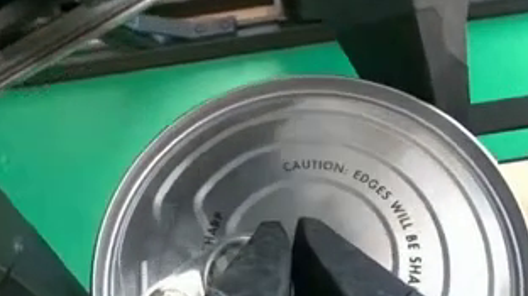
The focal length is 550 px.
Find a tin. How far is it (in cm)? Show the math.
Pixel: (324, 148)
Edges: (105, 221), (520, 212)
Apparent size = √((520 − 105)² + (221 − 212)²) = 415 px
True size ≈ 8.4 cm
Distance = focal length × true size ÷ apparent size = 550 × 8.4 ÷ 415 = 11.1 cm
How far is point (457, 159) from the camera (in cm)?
11.3
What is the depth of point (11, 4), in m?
0.097
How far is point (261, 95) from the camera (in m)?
0.122
